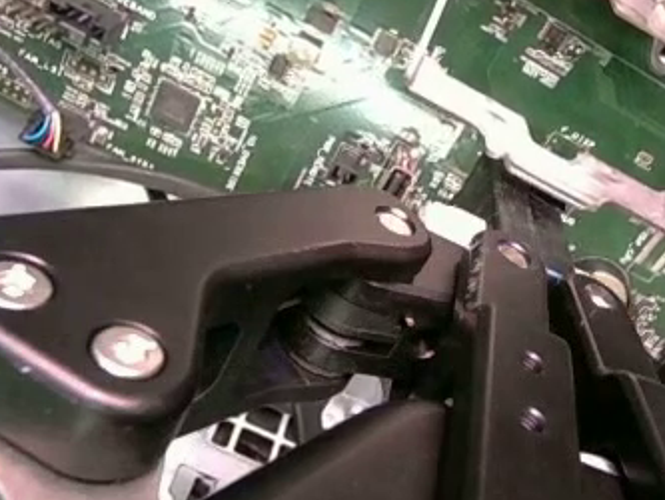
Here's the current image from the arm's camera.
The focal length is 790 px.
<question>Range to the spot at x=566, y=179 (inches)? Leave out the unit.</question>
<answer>7.0</answer>
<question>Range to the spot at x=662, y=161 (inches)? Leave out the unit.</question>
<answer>7.6</answer>
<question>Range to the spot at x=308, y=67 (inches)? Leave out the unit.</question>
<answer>7.8</answer>
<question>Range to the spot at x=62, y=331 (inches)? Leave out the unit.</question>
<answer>2.8</answer>
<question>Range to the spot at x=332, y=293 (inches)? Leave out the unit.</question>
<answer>4.4</answer>
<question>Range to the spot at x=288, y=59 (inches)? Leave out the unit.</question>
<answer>7.8</answer>
